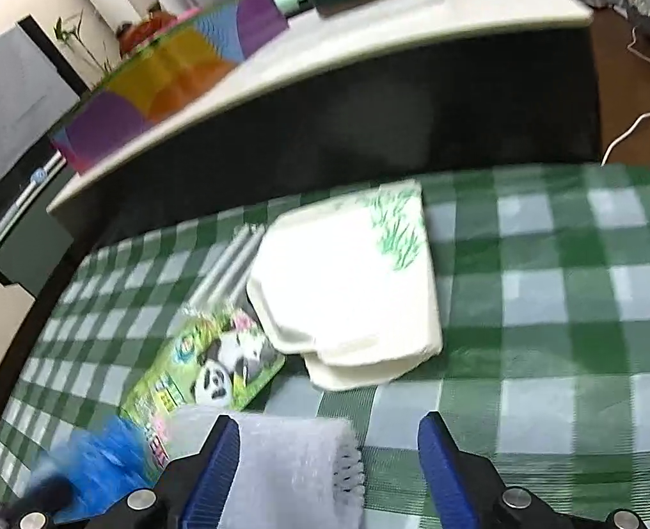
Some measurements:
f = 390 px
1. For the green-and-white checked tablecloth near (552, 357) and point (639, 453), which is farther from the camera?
the green-and-white checked tablecloth near (552, 357)
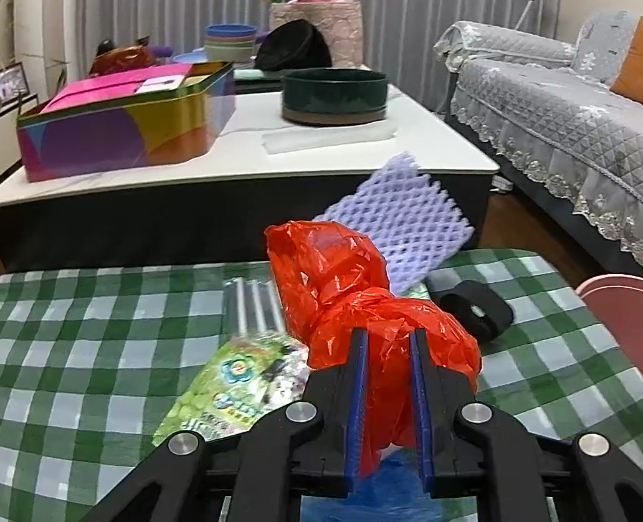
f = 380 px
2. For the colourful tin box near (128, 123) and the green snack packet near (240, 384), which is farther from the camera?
the colourful tin box
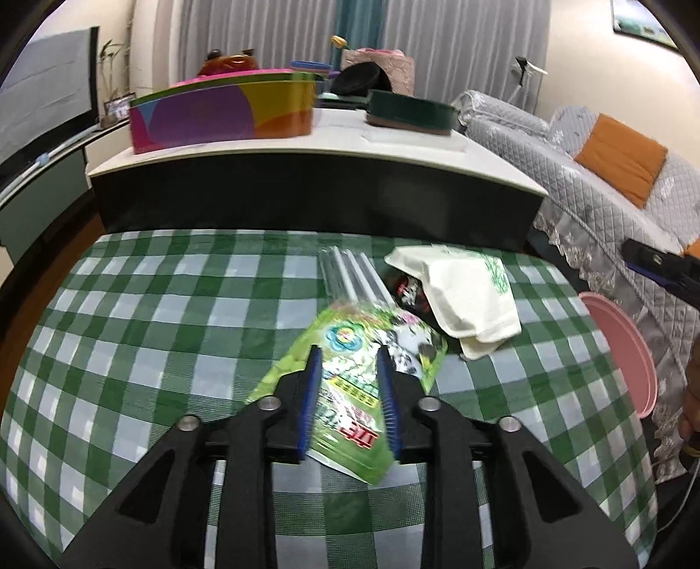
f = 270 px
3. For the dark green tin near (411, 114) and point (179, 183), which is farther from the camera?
the dark green tin near (411, 114)
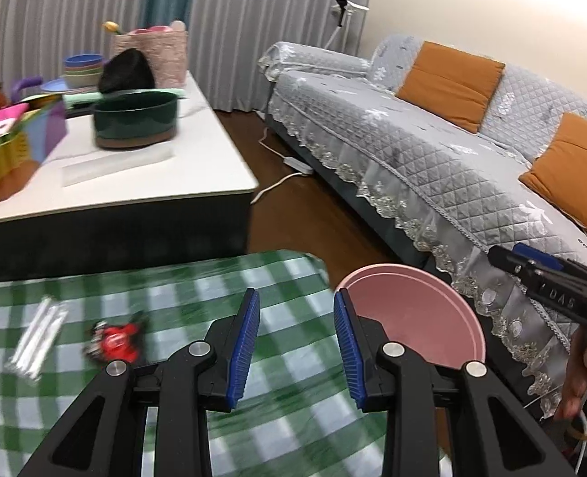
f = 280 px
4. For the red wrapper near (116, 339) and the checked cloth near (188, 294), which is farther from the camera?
the checked cloth
